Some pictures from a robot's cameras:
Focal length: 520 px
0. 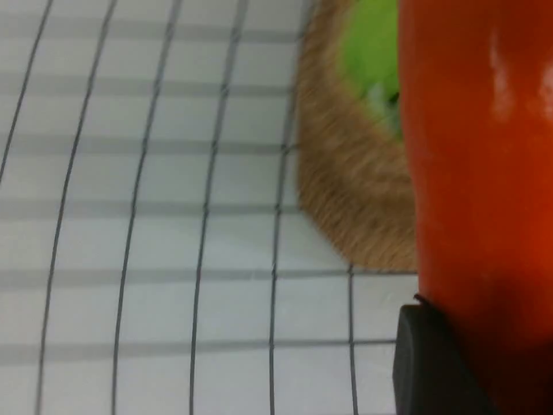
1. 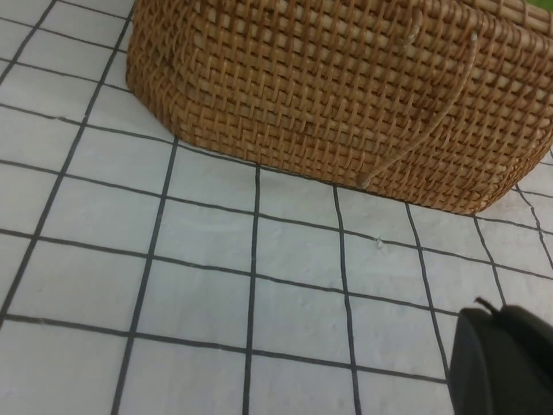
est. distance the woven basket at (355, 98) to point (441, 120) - 5 cm
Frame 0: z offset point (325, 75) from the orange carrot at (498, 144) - 13 cm
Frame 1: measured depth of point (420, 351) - 25 cm
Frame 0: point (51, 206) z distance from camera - 36 cm
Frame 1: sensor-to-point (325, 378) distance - 22 cm
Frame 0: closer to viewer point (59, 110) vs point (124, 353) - point (124, 353)
